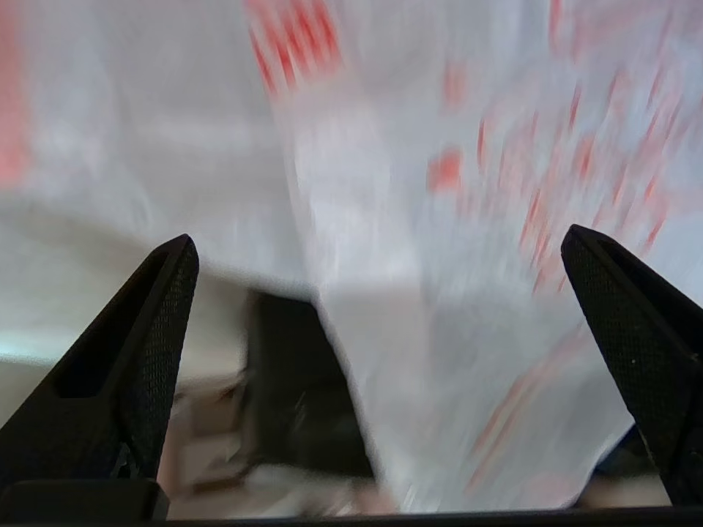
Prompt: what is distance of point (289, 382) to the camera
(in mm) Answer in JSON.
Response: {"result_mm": 455}

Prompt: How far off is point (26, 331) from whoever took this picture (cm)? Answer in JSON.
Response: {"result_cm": 66}

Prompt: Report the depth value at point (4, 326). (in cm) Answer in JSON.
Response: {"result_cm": 63}

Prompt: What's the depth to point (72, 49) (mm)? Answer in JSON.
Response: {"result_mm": 261}

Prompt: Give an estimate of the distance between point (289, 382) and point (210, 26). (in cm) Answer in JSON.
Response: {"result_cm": 31}

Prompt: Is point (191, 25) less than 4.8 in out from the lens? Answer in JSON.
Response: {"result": false}

